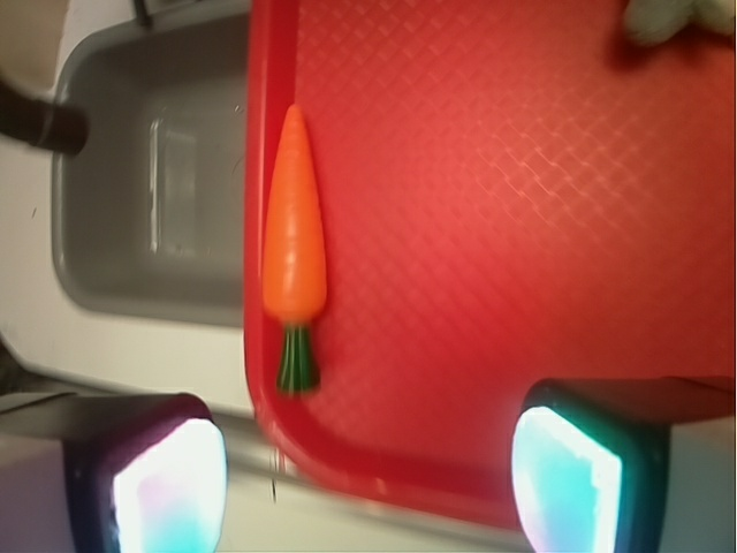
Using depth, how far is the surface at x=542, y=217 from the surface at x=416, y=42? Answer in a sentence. The distance is about 100 mm.
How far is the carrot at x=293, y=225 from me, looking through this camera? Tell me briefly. Estimated at 178 mm.
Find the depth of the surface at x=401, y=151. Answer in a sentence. Its depth is about 179 mm.
